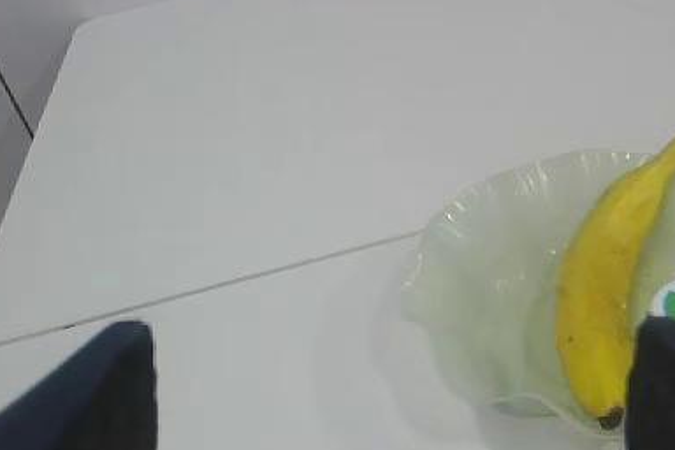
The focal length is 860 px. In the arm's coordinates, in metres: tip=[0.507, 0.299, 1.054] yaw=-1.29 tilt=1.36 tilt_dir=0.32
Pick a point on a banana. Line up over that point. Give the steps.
Banana: at (602, 259)
Where the gripper would land: below the picture
Gap right in the picture ≈ 0.084 m
Gap up in the picture ≈ 0.291 m
Picture right, in the arm's axes = (cos(yaw), sin(yaw)) = (cos(-1.29), sin(-1.29)) = (0.277, -0.961)
Picture up, in the arm's axes = (-sin(yaw), cos(yaw)) = (0.961, 0.277)
Move = gap right · picture right + gap up · picture up = 0.084 · (0.277, -0.961) + 0.291 · (0.961, 0.277) = (0.303, 0.000) m
Target = tip + move = (0.507, 0.299) + (0.303, 0.000) = (0.810, 0.299) m
Length of the move = √(0.303² + 0.000²) = 0.303 m
Lined up already (within 0.02 m)? 0.303 ≥ 0.02, so no
